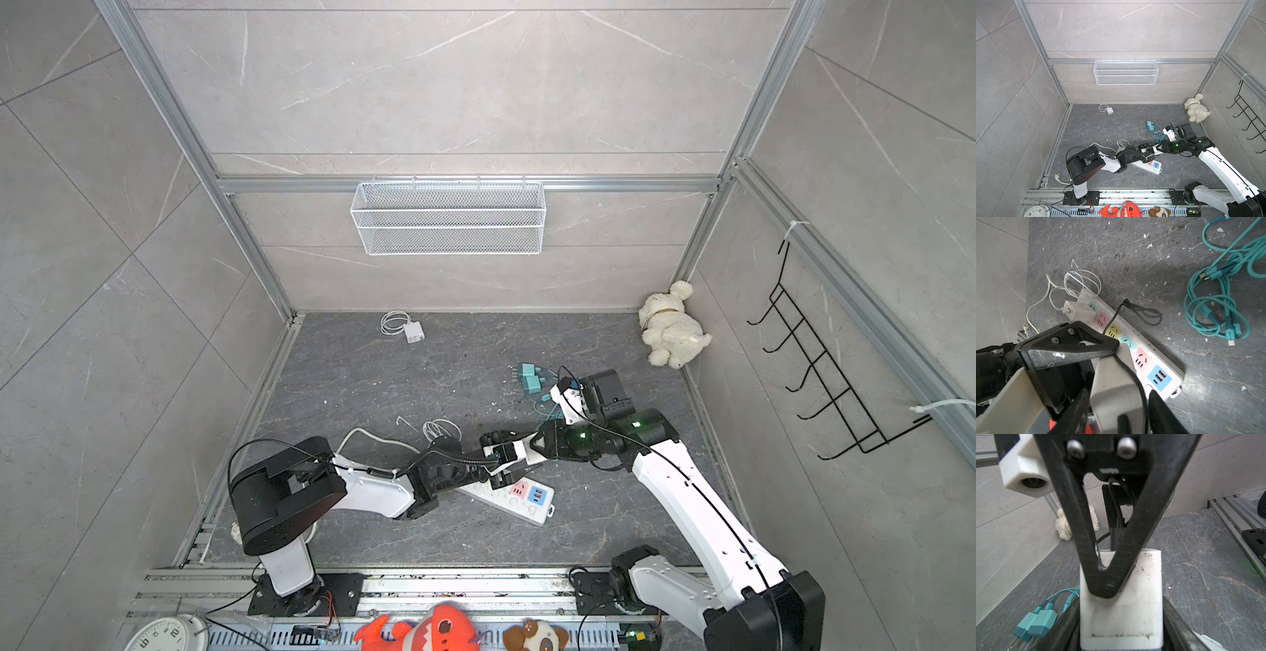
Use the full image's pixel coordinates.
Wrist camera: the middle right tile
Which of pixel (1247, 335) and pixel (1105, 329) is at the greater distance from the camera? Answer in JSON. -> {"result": "pixel (1105, 329)"}
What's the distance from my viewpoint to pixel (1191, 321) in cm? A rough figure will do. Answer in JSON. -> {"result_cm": 21}
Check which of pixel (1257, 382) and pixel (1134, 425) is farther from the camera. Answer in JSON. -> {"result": "pixel (1257, 382)"}
